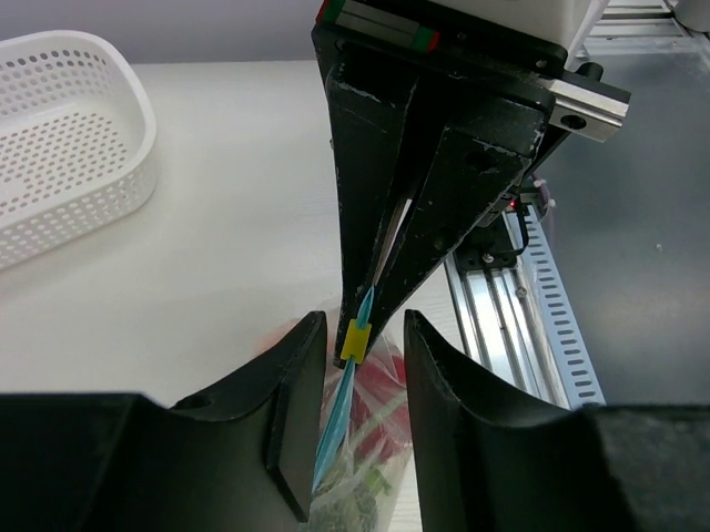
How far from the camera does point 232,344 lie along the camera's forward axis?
0.43 m

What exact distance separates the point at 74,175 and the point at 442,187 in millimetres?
524

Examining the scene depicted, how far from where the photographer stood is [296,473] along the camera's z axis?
0.09 m

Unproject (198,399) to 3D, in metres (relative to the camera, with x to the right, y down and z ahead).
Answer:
(-0.029, 0.023, 0.076)

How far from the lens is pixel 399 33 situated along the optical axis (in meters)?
0.10

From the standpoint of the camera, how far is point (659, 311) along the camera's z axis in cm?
48.6

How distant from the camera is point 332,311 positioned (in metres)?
0.46

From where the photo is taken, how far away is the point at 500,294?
481 millimetres

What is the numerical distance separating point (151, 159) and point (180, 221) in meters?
0.07

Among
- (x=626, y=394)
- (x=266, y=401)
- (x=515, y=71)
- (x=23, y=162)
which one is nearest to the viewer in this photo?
(x=266, y=401)

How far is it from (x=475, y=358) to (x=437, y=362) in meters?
0.37

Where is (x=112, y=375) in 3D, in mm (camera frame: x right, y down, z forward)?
(-235, 103, 407)

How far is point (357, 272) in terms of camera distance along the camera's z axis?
152 millimetres

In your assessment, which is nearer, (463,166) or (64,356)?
(463,166)

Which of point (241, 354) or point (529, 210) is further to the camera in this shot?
point (529, 210)

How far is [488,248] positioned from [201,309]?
319 mm

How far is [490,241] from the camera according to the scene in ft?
1.62

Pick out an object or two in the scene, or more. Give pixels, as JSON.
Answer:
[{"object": "strip", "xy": [332, 427]}]
